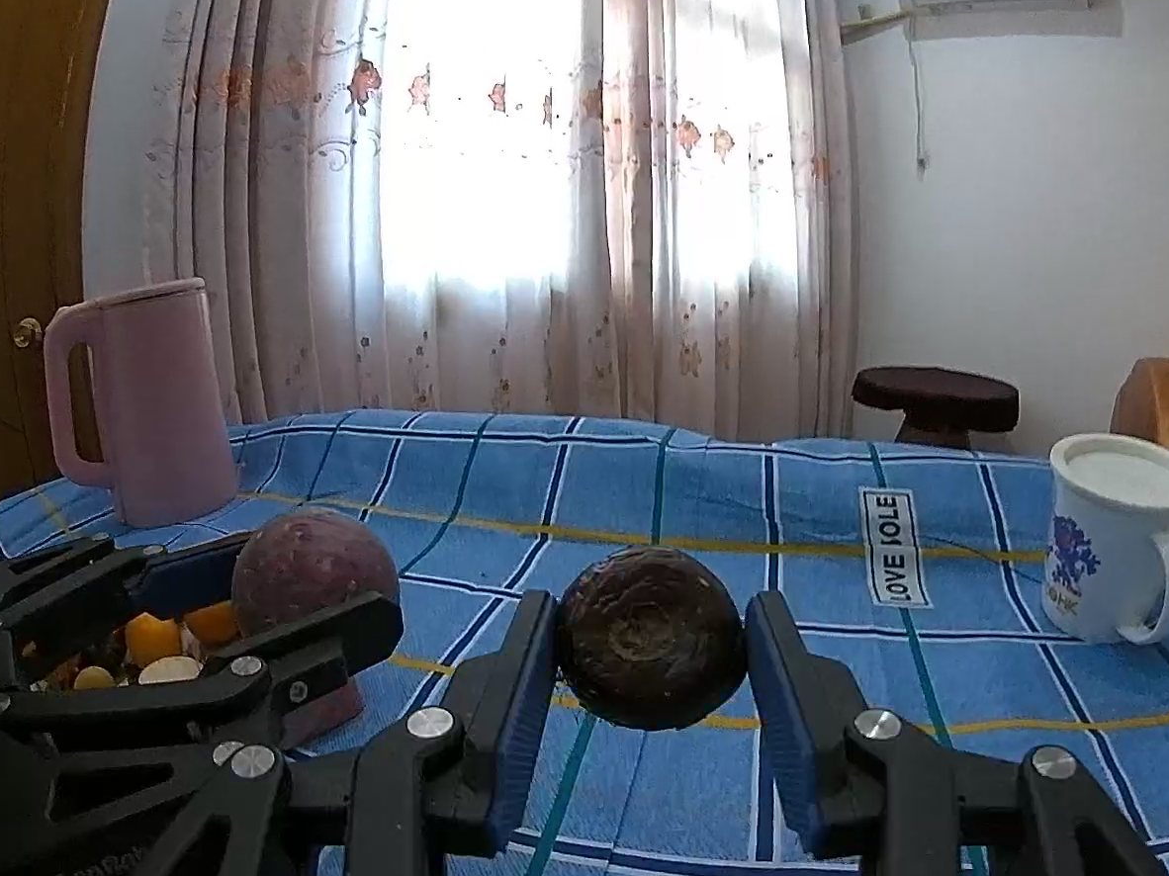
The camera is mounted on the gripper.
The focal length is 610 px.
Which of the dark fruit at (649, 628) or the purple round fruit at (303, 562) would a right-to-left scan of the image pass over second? the purple round fruit
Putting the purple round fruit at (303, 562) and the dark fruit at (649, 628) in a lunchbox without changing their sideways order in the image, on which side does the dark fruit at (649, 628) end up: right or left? right
